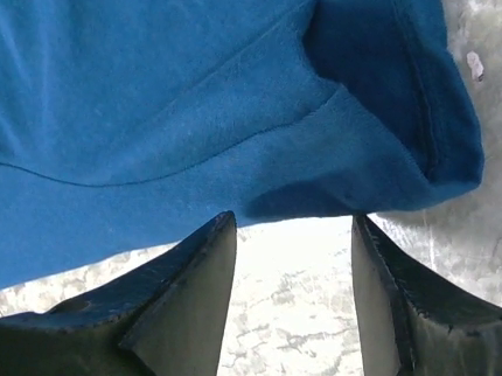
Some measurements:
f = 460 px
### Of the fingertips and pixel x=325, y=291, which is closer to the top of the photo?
the fingertips

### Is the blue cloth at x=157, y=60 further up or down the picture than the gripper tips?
up

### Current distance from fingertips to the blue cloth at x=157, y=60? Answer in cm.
7.9

